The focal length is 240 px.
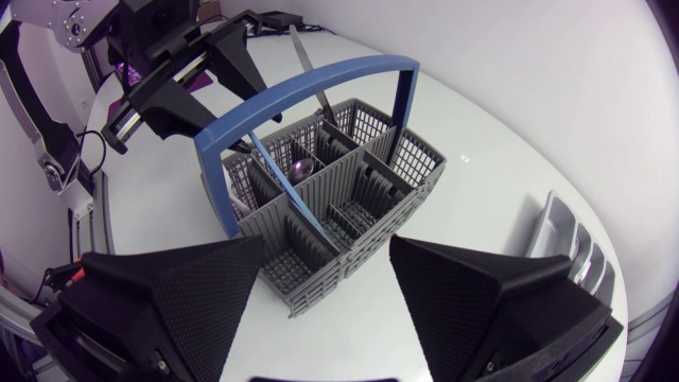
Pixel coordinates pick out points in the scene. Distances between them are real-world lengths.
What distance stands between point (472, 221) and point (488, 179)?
4.62 inches

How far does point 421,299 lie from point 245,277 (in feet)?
0.224

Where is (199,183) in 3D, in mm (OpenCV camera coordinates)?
(-212, 7, 354)

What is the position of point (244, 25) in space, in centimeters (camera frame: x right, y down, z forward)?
(-6.5, -11.7, 15.0)

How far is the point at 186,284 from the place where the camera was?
0.158 ft

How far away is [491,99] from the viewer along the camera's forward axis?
1.792 ft

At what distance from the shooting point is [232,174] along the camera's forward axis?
0.241m

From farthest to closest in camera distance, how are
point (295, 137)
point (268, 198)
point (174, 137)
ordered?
point (174, 137), point (295, 137), point (268, 198)

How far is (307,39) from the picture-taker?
806 millimetres

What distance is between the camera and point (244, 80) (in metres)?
0.154

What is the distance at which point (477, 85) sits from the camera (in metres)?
0.560

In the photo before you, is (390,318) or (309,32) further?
(309,32)

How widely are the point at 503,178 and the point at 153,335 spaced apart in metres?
0.535

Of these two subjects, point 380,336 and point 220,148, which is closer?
point 220,148

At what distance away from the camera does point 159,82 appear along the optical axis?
12.0cm

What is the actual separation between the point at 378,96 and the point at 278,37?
1.837 feet

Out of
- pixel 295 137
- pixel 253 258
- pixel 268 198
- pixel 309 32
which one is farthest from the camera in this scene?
pixel 309 32

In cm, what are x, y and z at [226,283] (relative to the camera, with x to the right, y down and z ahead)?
(-3.5, 3.5, 7.0)

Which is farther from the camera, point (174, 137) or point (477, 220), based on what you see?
point (174, 137)

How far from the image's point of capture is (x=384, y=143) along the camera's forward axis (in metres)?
0.281

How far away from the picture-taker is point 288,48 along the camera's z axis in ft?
2.431

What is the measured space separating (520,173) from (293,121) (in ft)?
1.658

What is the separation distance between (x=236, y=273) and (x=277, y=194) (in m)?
0.151
